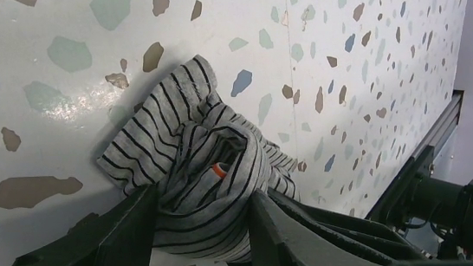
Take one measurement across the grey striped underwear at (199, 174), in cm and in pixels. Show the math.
True span ≈ 6.2 cm
Opposite edges: (157, 213), (254, 126)
Apparent span = √((254 - 157)² + (213 - 126)²) = 130 px
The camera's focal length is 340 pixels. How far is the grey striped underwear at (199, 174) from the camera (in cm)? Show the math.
Depth = focal length × true span / apparent span = 340 × 6.2 / 130 = 16.2 cm
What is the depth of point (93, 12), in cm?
12.2
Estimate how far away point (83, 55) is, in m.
0.123
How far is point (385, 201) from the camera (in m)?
0.437
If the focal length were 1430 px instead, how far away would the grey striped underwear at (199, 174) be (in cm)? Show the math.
Depth = focal length × true span / apparent span = 1430 × 6.2 / 130 = 68.2 cm
